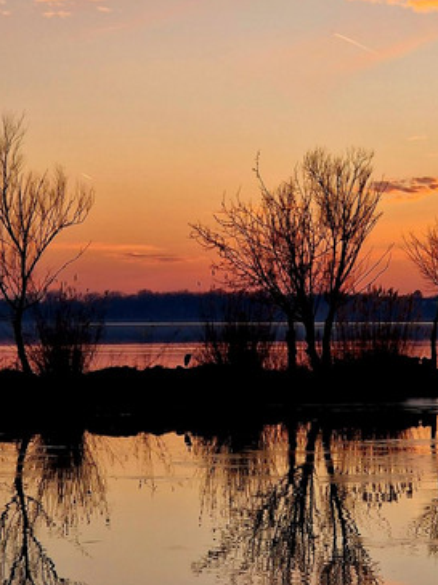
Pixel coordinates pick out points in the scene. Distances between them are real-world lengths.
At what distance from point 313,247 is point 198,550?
2500 centimetres

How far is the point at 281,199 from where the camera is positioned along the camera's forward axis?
36.6m

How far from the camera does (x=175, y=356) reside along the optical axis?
59.0 metres

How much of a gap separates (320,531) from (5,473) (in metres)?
6.06

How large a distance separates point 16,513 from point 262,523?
270 centimetres

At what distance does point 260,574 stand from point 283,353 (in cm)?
2611

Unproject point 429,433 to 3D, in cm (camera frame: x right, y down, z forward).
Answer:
(375, 252, 2413)

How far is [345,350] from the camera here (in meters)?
35.0

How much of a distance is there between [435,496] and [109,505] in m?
3.77

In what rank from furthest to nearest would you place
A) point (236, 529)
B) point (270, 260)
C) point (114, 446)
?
point (270, 260) → point (114, 446) → point (236, 529)

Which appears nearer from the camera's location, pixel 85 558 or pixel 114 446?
pixel 85 558

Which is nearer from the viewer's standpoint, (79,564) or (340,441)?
(79,564)

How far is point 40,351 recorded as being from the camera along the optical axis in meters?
30.3

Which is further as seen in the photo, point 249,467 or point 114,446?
point 114,446

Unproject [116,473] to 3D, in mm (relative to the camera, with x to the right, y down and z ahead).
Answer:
(-1379, 2437, 18280)

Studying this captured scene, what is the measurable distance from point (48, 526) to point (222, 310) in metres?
18.7

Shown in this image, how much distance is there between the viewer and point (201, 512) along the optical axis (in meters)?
14.7

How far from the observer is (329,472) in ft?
58.9

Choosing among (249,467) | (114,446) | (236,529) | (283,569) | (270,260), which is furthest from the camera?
(270,260)

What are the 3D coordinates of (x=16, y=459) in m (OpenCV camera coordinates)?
(-2.93, 2.42, 19.76)

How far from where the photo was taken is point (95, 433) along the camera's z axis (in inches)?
954

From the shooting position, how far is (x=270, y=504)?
15.1 m

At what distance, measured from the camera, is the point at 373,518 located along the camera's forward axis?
14.0 m
